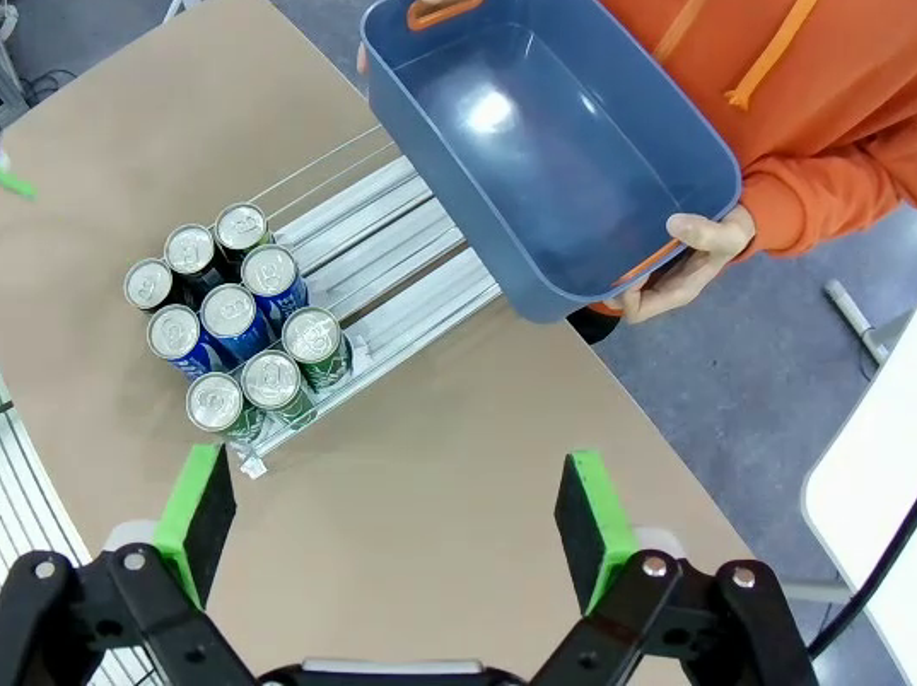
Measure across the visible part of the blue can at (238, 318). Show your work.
Actual size ≈ 5.3 cm
Opposite edges: (208, 337), (258, 307)
Apparent size = √((258 - 208)² + (337 - 307)²) = 58 px
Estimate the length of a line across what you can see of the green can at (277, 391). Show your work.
Actual size ≈ 4.8 cm
Opposite edges: (250, 402), (301, 382)
Apparent size = √((301 - 250)² + (402 - 382)²) = 55 px
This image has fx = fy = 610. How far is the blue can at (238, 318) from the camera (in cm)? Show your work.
Distance from the camera = focal length · actual size / apparent size = 610 · 5.3 / 58 = 55.7 cm
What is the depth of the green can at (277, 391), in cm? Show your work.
Distance from the camera = focal length · actual size / apparent size = 610 · 4.8 / 55 = 53.2 cm
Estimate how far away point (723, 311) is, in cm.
162.3
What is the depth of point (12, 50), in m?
1.998
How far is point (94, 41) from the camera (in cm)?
197.7
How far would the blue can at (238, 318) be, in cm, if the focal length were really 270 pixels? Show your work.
Distance from the camera = focal length · actual size / apparent size = 270 · 5.3 / 58 = 24.7 cm
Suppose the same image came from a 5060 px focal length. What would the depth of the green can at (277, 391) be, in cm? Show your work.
Distance from the camera = focal length · actual size / apparent size = 5060 · 4.8 / 55 = 441.6 cm
